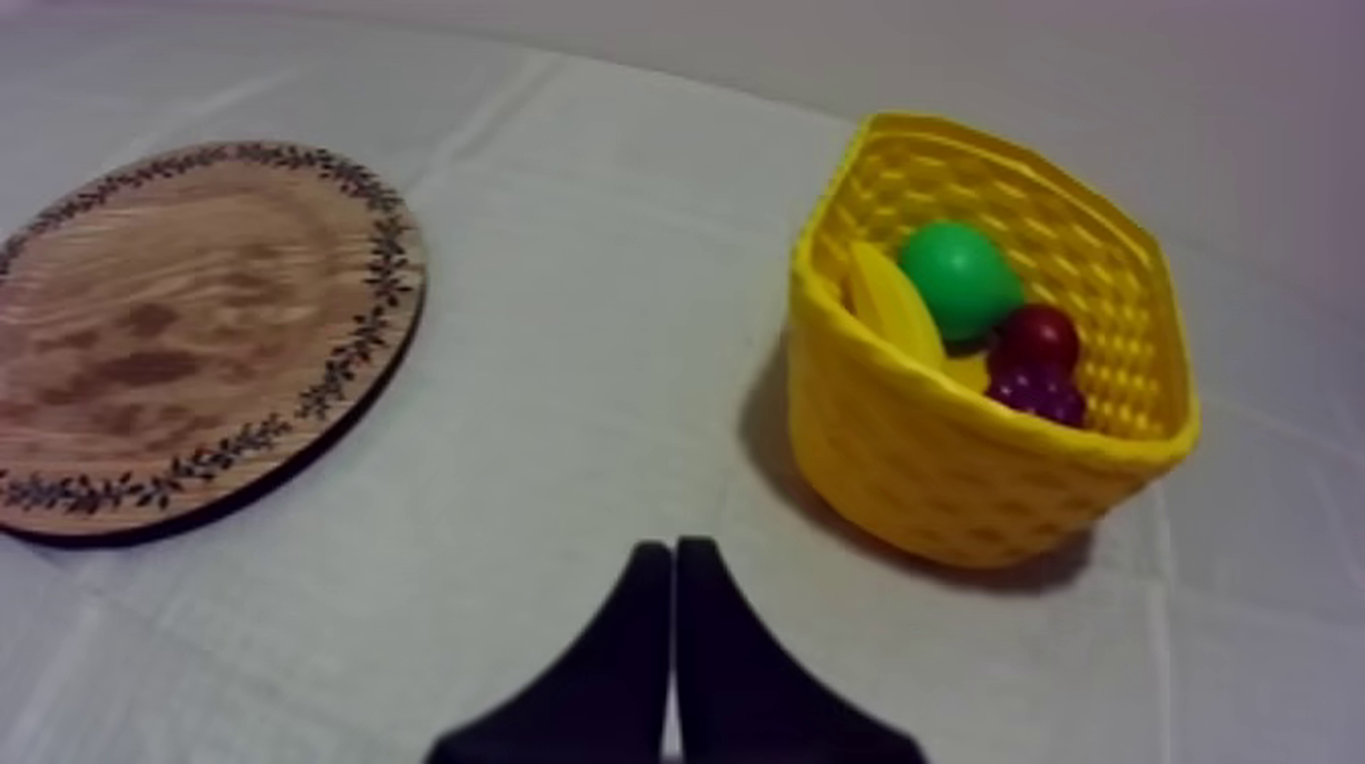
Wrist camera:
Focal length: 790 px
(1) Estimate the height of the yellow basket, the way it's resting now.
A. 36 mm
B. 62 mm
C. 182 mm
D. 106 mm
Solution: D
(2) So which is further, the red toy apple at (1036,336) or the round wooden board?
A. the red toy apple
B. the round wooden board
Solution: A
